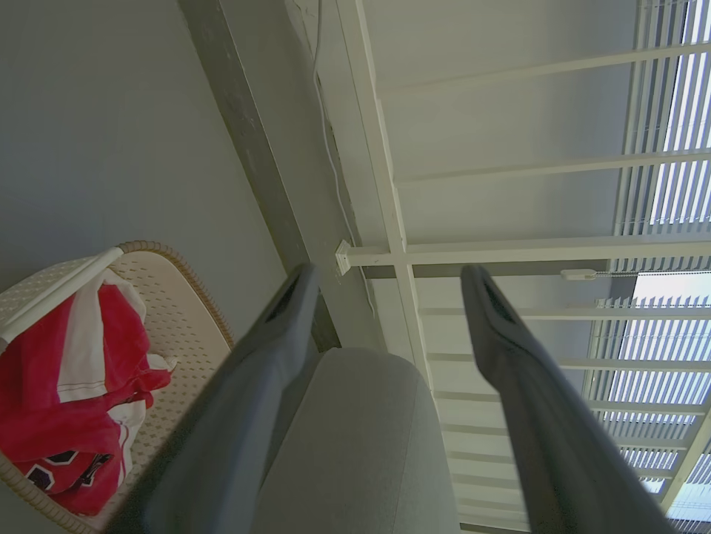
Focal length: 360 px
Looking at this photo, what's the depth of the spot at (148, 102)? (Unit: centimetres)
Looks like 52.6 cm.
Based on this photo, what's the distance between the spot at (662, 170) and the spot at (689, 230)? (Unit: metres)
~0.179 m
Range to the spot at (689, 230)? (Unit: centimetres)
78.5 cm, roughly.
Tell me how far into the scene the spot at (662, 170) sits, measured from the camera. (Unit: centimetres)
Close to 73.1 cm.
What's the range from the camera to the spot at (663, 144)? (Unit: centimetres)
The spot at (663, 144) sits about 71.4 cm away.
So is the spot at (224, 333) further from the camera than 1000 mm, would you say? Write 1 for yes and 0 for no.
0
